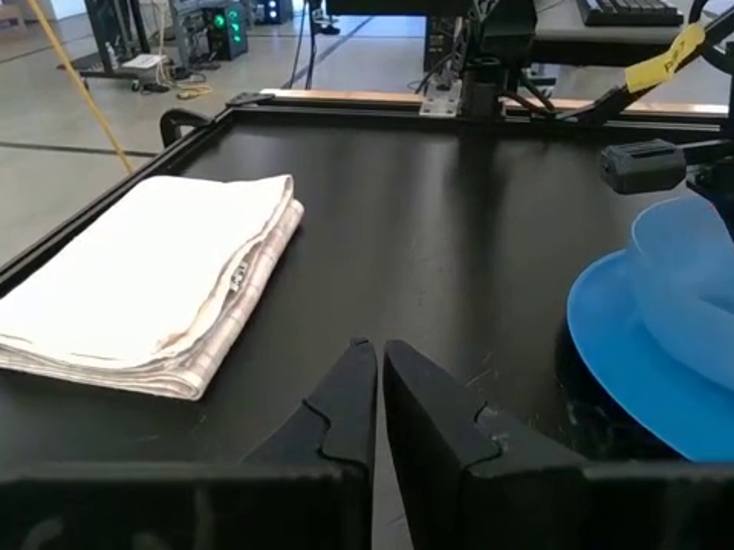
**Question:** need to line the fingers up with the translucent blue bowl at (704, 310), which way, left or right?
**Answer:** right

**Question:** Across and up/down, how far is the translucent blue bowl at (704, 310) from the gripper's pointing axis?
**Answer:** right 18.6 centimeters, down 4.9 centimeters

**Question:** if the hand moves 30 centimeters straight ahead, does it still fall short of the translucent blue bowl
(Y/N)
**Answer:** N

